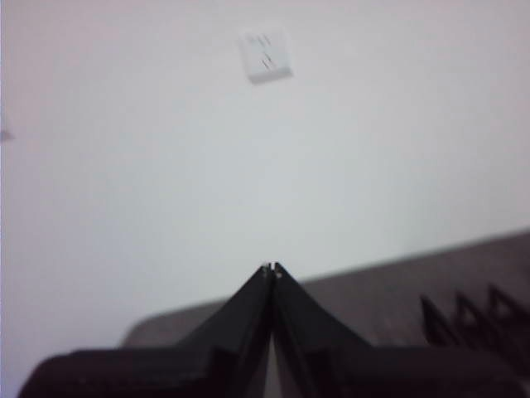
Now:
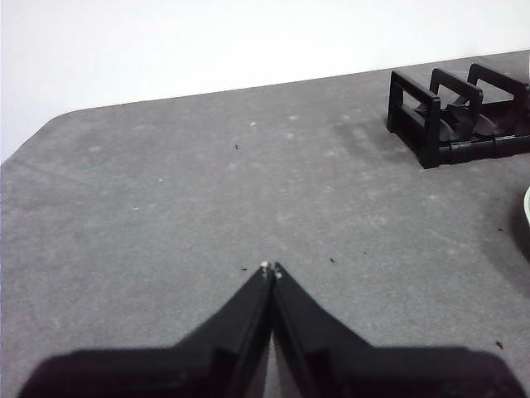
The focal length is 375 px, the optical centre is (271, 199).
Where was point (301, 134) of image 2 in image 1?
hidden
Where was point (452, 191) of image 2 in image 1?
out of view
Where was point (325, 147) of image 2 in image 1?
hidden
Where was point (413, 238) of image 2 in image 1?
out of view
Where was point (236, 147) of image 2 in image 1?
hidden
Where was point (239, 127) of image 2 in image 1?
hidden
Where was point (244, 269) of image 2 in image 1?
out of view
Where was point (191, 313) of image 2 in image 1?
out of view
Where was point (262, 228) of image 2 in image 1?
out of view
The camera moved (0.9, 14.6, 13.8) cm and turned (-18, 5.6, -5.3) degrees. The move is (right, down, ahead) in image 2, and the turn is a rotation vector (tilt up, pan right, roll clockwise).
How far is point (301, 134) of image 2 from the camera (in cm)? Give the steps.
In image 1: hidden, so can't triangulate
Depth by eye ≈ 53.8 cm
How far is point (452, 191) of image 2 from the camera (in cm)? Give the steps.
In image 1: out of view, so can't triangulate
Depth by eye ≈ 38.1 cm
